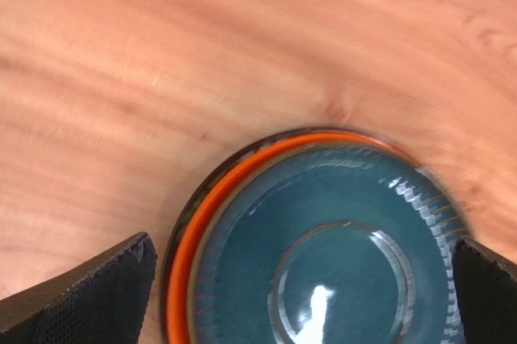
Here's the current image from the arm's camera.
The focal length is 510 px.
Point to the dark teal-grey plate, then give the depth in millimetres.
(327, 309), 225 millimetres

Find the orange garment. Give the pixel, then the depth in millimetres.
no orange garment in view

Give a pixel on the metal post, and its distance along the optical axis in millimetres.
no metal post visible

